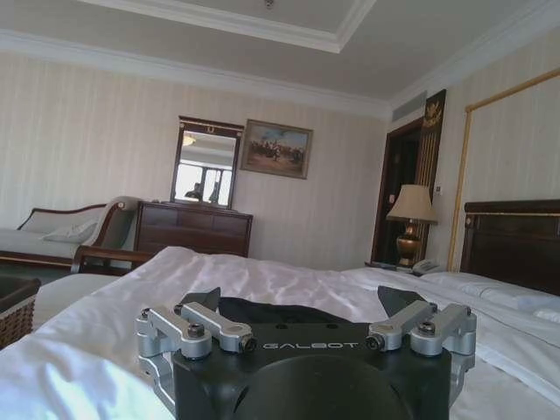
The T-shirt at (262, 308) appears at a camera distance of 0.92 meters.
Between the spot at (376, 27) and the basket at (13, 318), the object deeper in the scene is the spot at (376, 27).
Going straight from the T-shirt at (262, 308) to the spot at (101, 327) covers 0.39 meters.
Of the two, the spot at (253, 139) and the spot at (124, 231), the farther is the spot at (253, 139).
